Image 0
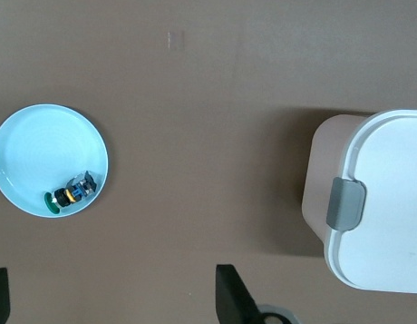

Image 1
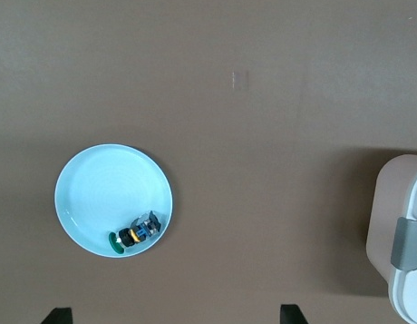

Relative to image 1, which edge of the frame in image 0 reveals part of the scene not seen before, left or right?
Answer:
Right.
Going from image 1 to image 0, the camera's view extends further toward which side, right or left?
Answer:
Right.
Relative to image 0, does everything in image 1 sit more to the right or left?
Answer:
Right.
